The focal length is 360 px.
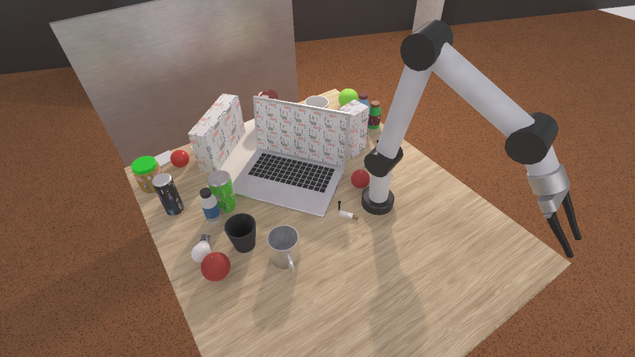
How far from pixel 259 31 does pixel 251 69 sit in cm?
17.6

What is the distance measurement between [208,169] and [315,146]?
36.4cm

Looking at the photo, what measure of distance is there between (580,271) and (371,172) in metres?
1.402

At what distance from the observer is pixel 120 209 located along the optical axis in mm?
2053

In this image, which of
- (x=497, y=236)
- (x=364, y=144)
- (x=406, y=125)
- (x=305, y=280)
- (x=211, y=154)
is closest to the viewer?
(x=406, y=125)

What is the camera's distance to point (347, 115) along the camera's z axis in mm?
1086

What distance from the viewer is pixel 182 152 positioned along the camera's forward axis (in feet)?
3.965

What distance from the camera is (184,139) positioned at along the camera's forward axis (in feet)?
5.619

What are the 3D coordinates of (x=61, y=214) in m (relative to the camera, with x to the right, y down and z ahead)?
(-1.437, 0.205, 2.032)

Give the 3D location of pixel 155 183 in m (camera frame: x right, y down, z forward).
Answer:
(-0.444, 0.013, 0.993)

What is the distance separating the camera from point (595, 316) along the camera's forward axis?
5.126 feet

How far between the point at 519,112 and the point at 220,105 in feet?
2.935

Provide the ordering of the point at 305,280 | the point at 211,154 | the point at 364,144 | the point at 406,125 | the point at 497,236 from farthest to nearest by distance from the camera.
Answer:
the point at 364,144, the point at 211,154, the point at 497,236, the point at 305,280, the point at 406,125

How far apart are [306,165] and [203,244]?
42.6 centimetres

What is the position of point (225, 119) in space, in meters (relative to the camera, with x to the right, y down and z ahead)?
(-0.304, -0.196, 1.199)

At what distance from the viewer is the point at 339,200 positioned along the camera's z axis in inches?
43.30

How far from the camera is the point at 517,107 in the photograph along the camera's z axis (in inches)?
27.08

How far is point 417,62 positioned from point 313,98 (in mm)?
704

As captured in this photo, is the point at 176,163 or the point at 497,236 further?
the point at 176,163

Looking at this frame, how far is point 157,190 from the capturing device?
39.43 inches

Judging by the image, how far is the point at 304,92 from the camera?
289.3 centimetres
